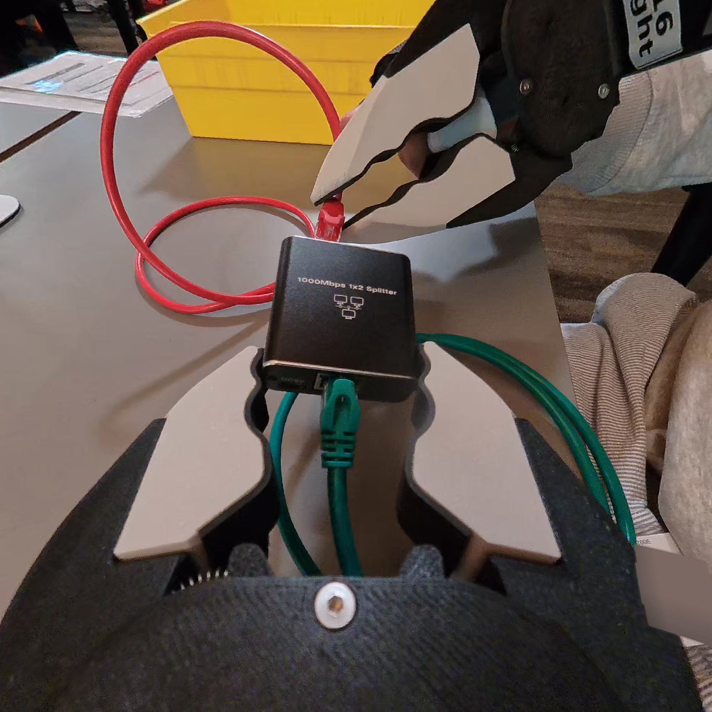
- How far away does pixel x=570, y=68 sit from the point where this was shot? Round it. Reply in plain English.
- I'd estimate 6 inches.
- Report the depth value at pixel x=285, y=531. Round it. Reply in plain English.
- Roughly 6 inches from the viewpoint.
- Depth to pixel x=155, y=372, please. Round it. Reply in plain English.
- Pixel x=155, y=372 sits about 8 inches away.
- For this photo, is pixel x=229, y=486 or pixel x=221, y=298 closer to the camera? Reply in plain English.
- I'd say pixel x=229, y=486.
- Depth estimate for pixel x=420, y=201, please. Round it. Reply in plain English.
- Depth: 7 inches.
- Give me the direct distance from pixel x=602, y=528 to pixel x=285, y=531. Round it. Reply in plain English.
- Looks like 5 inches.
